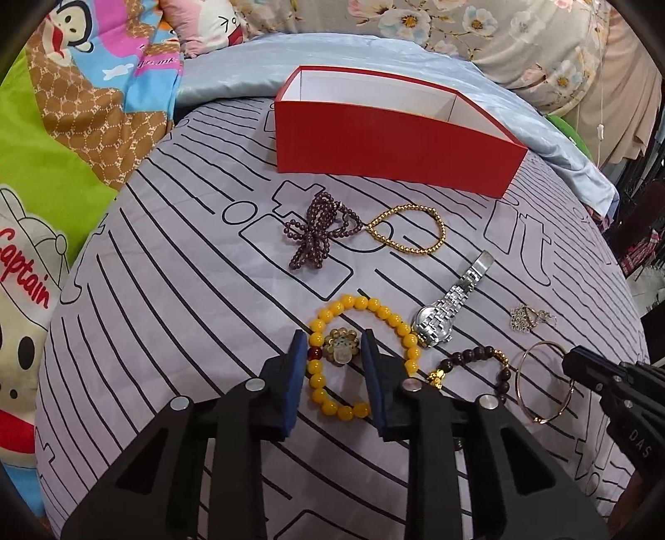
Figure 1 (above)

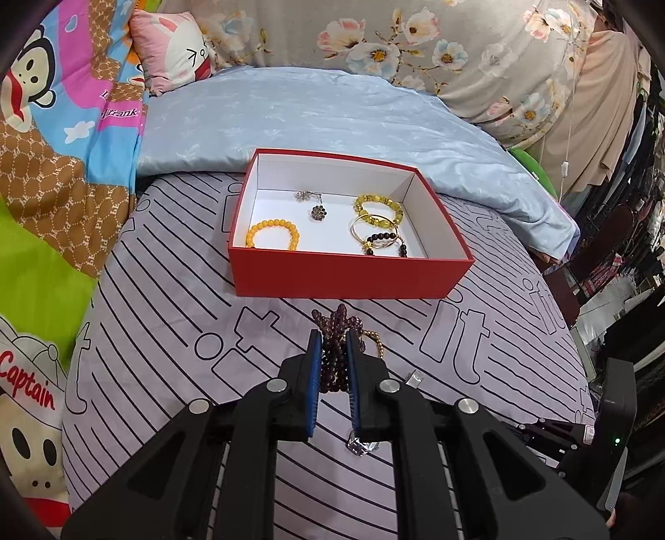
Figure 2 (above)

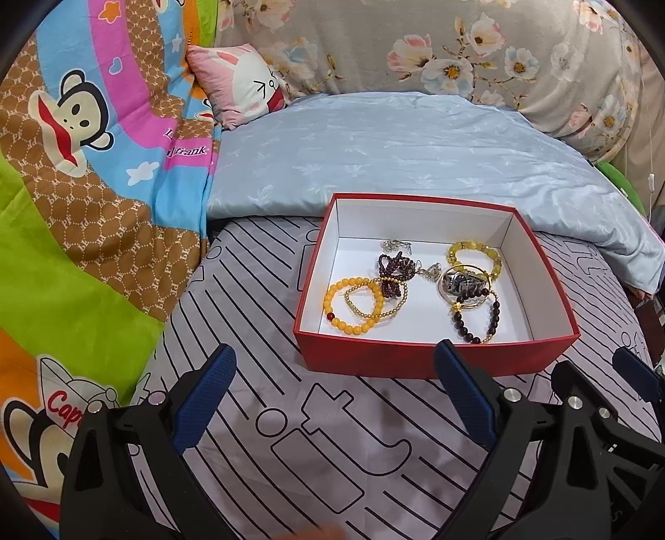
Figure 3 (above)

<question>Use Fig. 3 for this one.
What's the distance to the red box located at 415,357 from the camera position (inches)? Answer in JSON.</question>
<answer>{"answer_in": 6.3}</answer>
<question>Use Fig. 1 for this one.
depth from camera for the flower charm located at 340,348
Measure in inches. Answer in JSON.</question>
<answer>{"answer_in": 4.9}</answer>
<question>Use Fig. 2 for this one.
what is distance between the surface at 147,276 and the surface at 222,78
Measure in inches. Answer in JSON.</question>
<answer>{"answer_in": 33.0}</answer>
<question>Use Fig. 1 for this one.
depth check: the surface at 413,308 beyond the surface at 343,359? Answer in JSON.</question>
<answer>{"answer": true}</answer>
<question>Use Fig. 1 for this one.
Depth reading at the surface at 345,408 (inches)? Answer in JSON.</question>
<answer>{"answer_in": 4.3}</answer>
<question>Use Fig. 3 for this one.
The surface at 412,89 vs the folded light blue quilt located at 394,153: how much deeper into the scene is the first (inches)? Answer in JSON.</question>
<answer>{"answer_in": 15.2}</answer>
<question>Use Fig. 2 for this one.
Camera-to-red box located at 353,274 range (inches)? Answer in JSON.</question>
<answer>{"answer_in": 8.7}</answer>
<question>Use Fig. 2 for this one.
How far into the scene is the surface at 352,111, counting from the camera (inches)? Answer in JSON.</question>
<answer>{"answer_in": 22.4}</answer>
